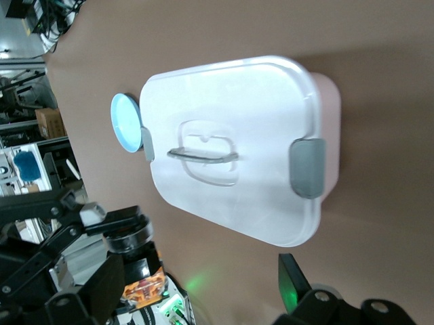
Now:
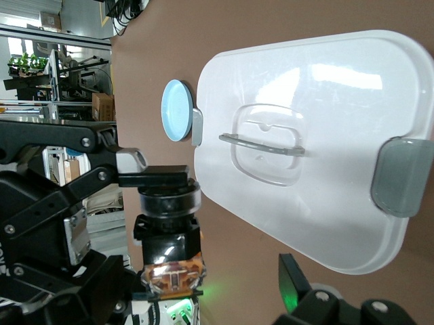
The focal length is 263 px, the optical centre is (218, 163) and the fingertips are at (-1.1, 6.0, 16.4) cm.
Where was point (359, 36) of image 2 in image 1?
[257, 61]
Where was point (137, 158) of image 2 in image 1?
[97, 210]
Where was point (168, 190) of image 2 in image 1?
[126, 231]
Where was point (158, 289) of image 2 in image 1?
[134, 302]
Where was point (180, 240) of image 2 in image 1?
[143, 263]
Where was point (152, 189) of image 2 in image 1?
[113, 232]
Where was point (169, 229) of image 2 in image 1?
[132, 257]
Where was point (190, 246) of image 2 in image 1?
[152, 265]
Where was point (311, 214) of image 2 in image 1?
[253, 205]
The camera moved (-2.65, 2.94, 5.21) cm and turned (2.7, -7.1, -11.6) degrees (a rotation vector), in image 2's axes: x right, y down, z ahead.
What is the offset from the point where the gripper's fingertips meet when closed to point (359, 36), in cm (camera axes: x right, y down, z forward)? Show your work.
In image 1: (257, 61)
Lens distortion: small
Corrected for the turn = (257, 61) rotated by (-2.7, 7.1, 11.6) degrees = (309, 85)
Shift in x = 309 - 359 = -50 px
Pixels from centre = 309 - 218 = 91 px
Depth = (focal length * move right - pixels from centre * move ahead) / shift = (263 * (-2.65) - 91 * 5.21) / (-50) = (-696.95 - 474.11) / (-50) = -1171.06 / (-50) = 23.4 cm
Right of the camera ~ 12.6 cm
Down from the camera ~ -11.5 cm
Offset = (right, down, depth) - fingertips = (12.6, -11.5, 23.4) - (-1.1, 6.0, 16.4) = (13.7, -17.5, 7.0) cm
Would the fingertips close on that exact spot? no
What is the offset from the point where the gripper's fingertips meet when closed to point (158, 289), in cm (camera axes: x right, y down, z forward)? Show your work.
In image 1: (134, 302)
Lens distortion: small, but there's too little parallax to triangulate reliably
Depth by eye ~ 18.6 cm
Right of the camera = (x - centre x) * depth / focal length = (158 - 218) * 18.6 / 263 = -4.2 cm
Down from the camera = (y - centre y) * depth / focal length = (289 - 163) * 18.6 / 263 = 8.9 cm
Offset = (right, down, depth) - fingertips = (-4.2, 8.9, 18.6) - (-1.1, 6.0, 16.4) = (-3.1, 2.9, 2.2) cm
Would the fingertips close on that exact spot? no
